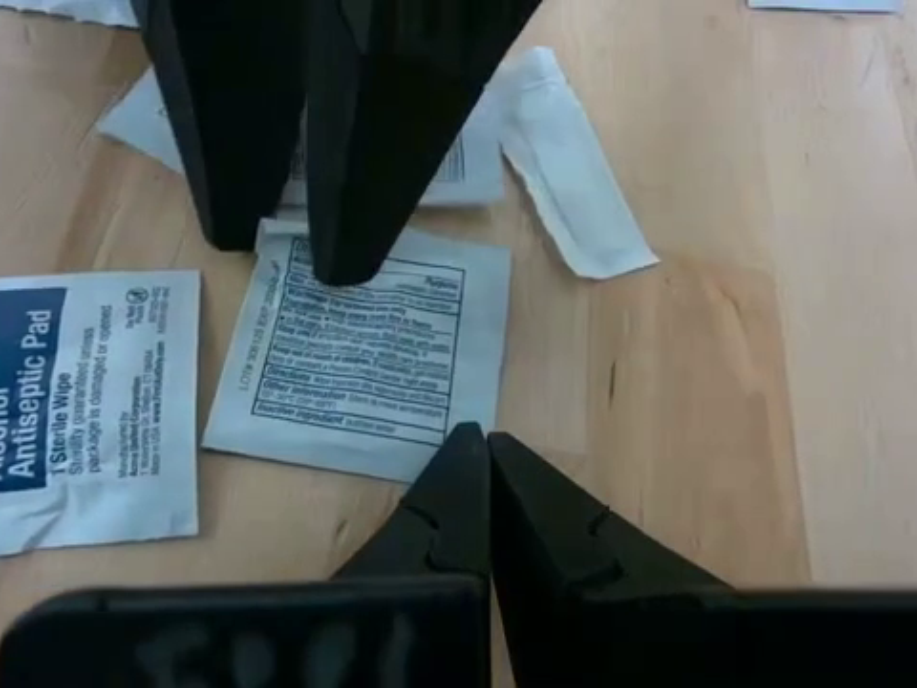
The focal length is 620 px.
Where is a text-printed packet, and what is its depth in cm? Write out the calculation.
Location: (363, 344)
Edges: (236, 326), (501, 373)
Apparent size = √((501 − 236)² + (373 − 326)²) = 269 px
Actual size ≈ 5.0 cm
Distance = focal length × actual size / apparent size = 620 × 5.0 / 269 = 11.5 cm
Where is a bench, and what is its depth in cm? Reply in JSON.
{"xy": [812, 383], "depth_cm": 12.7}
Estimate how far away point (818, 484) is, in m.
0.119
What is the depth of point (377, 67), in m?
0.079
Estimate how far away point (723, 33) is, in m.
0.164
